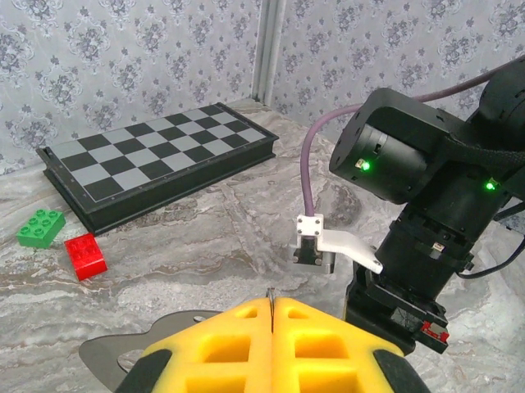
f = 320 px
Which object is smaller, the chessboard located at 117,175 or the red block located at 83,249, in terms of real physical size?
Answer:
the red block
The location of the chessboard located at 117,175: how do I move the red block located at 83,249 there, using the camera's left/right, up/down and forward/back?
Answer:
0.4 cm to the right, 9.3 cm up, 8.2 cm forward
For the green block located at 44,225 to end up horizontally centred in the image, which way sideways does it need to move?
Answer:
right
